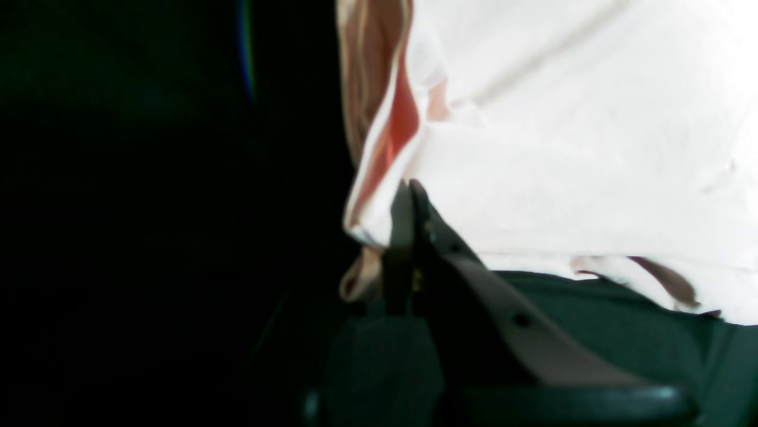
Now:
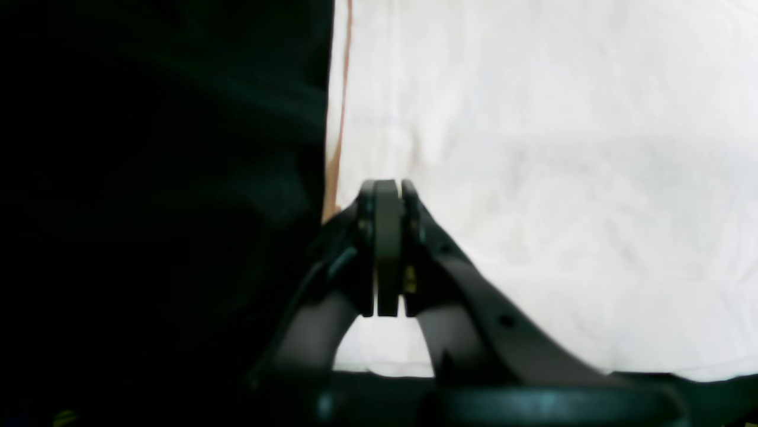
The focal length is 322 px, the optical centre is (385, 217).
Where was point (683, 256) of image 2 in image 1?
hidden
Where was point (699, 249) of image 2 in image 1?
hidden
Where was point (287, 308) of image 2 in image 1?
on the gripper
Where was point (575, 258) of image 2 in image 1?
hidden
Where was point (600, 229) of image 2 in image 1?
hidden
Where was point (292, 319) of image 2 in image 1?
on the gripper
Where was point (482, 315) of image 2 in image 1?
on the gripper
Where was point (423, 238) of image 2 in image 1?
on the gripper
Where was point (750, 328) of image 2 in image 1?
out of view
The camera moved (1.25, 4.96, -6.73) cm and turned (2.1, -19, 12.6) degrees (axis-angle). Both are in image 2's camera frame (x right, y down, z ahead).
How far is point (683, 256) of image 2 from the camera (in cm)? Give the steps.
In image 1: hidden, so can't triangulate
Depth ~ 18.6 cm
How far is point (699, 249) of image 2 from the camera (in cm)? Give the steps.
In image 1: hidden, so can't triangulate
Depth ~ 18.7 cm
